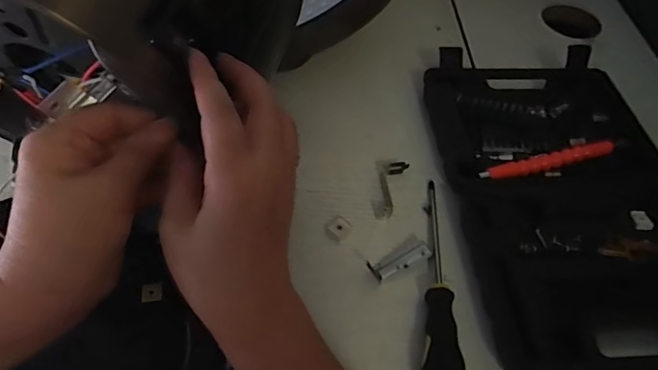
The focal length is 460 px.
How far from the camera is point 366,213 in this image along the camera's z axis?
426mm

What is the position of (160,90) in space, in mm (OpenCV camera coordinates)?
(-90, -50, 251)

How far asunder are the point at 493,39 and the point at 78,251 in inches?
22.40

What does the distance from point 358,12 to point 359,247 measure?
0.248 metres

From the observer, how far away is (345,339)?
349 millimetres

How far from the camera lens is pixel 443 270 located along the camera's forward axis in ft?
1.307

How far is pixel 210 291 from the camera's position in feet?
0.731

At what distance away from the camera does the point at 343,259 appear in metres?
0.394

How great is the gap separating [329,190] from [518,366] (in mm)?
217

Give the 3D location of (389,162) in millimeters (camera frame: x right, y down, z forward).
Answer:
(61, -22, 463)

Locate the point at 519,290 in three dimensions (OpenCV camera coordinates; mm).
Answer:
(150, 84, 361)

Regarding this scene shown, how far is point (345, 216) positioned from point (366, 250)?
0.129 feet

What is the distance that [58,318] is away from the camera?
0.223 m

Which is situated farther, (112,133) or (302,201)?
(302,201)

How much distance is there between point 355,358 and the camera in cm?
34.0

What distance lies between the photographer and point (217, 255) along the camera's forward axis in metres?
0.219

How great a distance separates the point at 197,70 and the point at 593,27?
2.080 feet

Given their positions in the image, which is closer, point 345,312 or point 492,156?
point 345,312

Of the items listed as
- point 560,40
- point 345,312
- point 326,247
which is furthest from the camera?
point 560,40

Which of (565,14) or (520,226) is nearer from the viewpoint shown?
(520,226)

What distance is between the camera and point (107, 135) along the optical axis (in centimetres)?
24.3

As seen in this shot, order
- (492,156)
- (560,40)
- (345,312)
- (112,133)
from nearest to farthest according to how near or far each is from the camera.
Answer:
(112,133)
(345,312)
(492,156)
(560,40)
